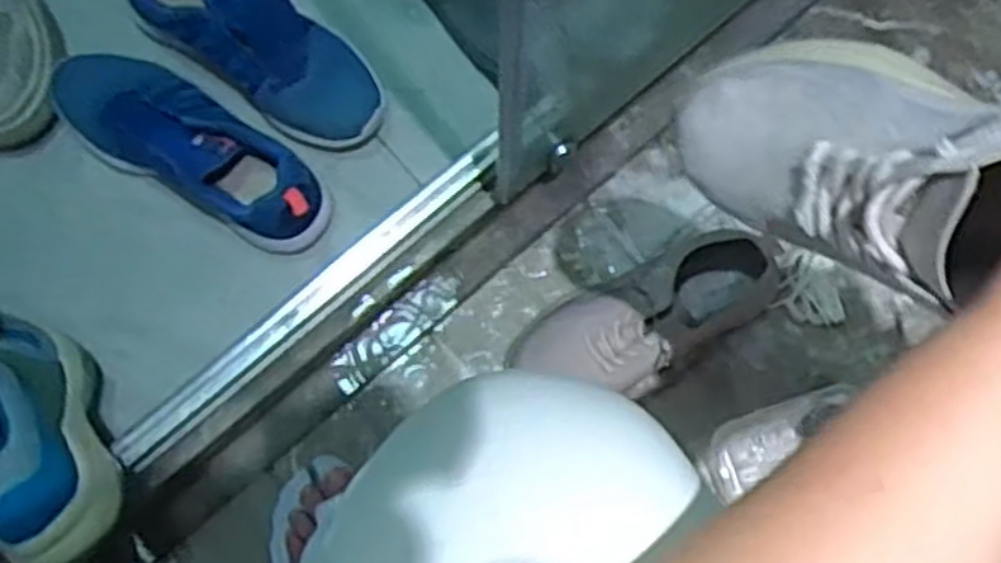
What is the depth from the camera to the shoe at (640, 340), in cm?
82.7
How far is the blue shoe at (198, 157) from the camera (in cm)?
83.9
